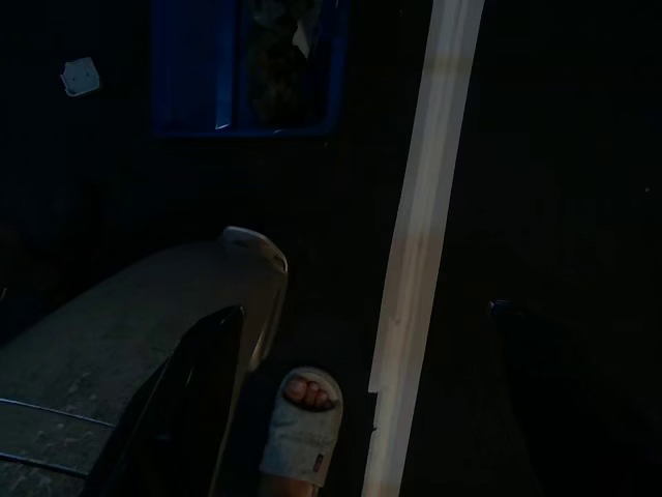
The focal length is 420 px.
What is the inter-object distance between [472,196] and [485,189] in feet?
0.069

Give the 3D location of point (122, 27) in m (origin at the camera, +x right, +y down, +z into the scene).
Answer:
(-0.264, -0.276, 0.529)

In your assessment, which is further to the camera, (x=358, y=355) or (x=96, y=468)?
(x=358, y=355)

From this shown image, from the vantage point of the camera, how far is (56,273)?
54.8cm

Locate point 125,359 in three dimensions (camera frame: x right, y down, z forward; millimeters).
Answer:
(-55, 31, 112)

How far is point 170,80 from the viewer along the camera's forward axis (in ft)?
1.741

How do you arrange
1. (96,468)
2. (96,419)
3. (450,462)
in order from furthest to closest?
(450,462)
(96,419)
(96,468)

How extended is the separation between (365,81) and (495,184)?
0.753 ft

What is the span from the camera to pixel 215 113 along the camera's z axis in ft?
1.763

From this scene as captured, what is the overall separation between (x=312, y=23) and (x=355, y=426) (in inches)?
21.37

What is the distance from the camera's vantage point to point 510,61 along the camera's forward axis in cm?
56.4

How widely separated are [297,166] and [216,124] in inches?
4.58

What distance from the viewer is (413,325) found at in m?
0.593

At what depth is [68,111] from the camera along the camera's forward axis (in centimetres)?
54.5

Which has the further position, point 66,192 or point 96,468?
point 66,192

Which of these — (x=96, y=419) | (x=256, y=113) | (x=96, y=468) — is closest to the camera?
(x=96, y=468)

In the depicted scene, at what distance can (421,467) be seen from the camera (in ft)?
2.018

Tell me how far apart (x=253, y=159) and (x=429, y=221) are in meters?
0.253

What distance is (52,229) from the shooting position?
1.817 ft

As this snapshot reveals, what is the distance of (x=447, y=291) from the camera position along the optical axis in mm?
588

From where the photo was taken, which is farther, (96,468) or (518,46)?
(518,46)

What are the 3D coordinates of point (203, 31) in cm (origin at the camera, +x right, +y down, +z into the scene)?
(-15.9, -26.9, 52.5)

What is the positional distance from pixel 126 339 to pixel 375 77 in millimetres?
514
